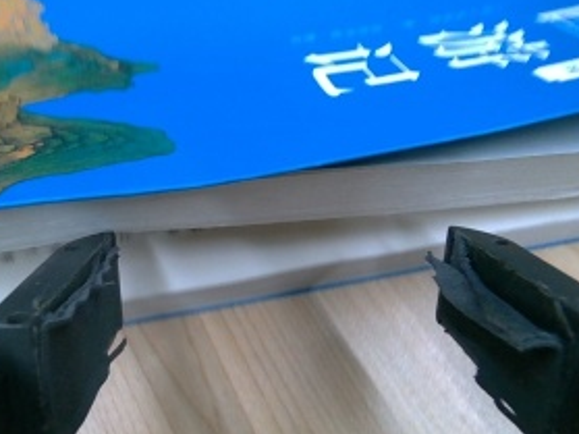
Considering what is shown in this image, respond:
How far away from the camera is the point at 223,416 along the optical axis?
0.114 m

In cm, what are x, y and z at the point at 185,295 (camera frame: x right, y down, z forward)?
(-2.9, 2.2, 12.2)

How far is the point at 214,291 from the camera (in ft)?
0.407

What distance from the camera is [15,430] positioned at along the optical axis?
0.200 ft

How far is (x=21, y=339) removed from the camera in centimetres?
5.9

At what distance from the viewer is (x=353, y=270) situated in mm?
134

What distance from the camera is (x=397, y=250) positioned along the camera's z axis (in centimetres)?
12.1

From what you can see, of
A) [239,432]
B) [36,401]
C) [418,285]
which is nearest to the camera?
[36,401]

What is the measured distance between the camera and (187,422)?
4.41 inches

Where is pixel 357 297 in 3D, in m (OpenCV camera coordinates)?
(0.020, 0.024, 0.134)

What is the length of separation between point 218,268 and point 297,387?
38 mm

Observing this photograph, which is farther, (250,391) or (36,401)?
(250,391)

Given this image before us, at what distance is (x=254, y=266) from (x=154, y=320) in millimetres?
32

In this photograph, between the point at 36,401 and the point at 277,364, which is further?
the point at 277,364

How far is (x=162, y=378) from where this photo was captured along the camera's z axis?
11.6 centimetres

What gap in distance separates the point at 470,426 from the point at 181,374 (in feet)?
0.251

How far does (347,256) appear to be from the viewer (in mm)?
131

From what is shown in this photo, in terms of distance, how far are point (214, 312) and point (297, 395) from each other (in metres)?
0.032

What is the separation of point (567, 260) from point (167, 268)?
114 millimetres

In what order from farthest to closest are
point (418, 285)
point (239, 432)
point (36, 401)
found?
point (418, 285), point (239, 432), point (36, 401)

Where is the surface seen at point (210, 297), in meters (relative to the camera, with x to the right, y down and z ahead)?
(-0.022, 0.023, 0.125)
